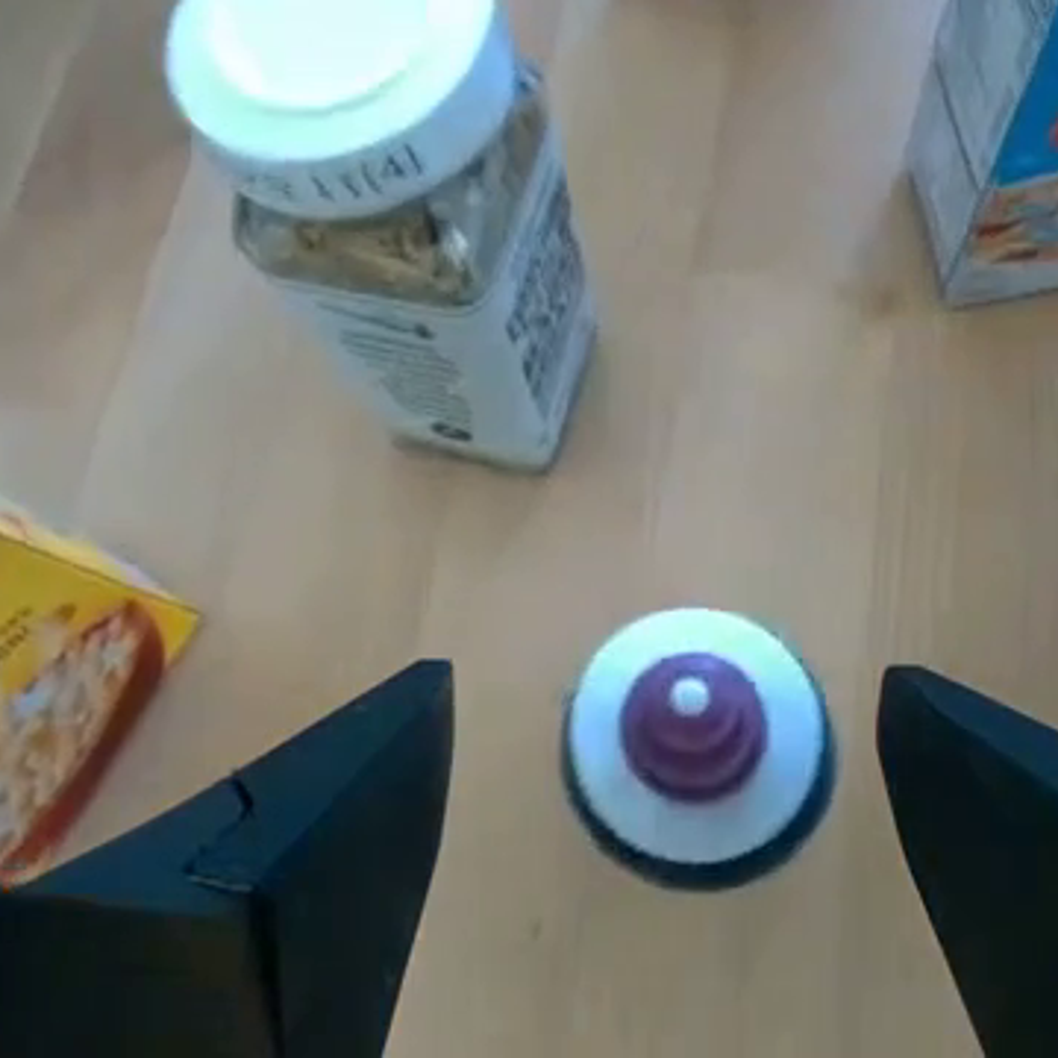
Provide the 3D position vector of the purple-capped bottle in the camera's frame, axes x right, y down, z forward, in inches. (0.5, 0.8, 3.7)
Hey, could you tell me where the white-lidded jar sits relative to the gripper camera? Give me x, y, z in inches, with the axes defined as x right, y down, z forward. (-1.0, -1.8, 5.3)
